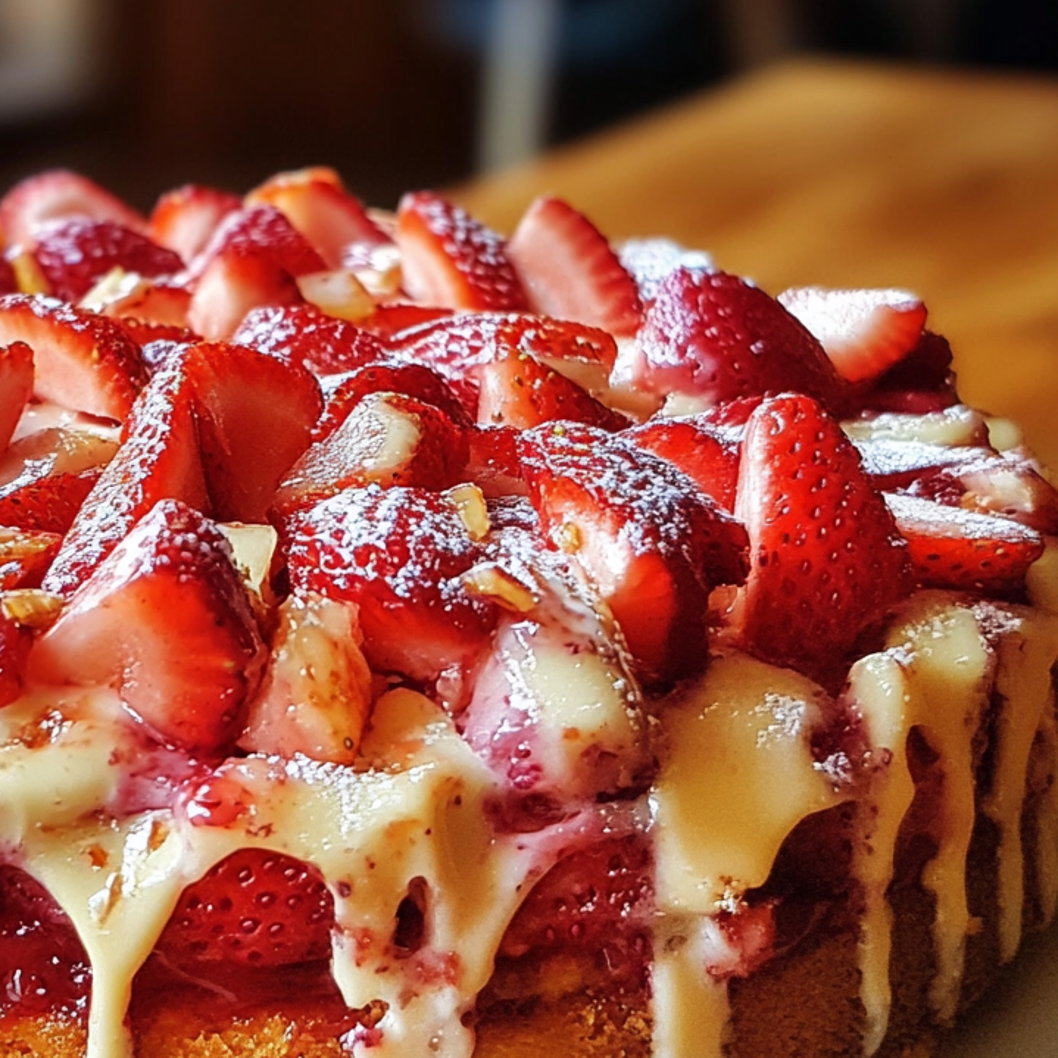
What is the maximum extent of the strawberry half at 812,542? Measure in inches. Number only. 1.6
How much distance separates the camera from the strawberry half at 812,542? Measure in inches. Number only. 17.3
